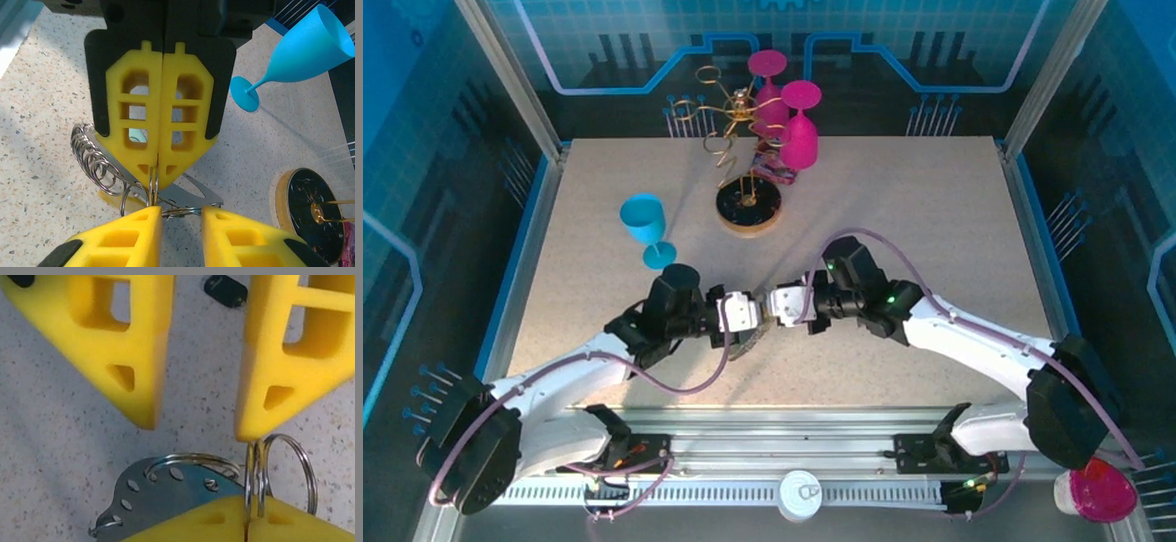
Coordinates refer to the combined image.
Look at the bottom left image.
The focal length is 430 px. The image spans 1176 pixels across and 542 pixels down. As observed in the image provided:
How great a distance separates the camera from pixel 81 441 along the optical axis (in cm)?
33.7

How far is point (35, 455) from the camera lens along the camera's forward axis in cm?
35.4

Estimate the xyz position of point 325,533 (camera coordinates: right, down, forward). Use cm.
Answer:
(2.5, 2.2, 7.3)

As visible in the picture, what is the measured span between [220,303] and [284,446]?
13.7 cm

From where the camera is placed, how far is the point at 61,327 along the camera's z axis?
75 millimetres

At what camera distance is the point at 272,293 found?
68mm

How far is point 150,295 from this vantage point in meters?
0.070

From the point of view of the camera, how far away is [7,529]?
331mm

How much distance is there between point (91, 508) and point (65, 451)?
0.057m

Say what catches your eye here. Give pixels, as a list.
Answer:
- keyring (263, 469)

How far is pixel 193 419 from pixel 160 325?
218 mm

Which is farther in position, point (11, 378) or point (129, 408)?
point (11, 378)

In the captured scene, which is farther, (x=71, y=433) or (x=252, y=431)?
(x=71, y=433)

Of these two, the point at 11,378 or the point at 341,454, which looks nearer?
the point at 341,454

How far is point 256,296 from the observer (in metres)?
0.078

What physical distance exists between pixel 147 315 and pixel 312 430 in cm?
19.6

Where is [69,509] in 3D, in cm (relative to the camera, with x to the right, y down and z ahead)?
(-7.2, 6.7, 31.1)

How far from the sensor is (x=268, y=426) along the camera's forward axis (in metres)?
0.084
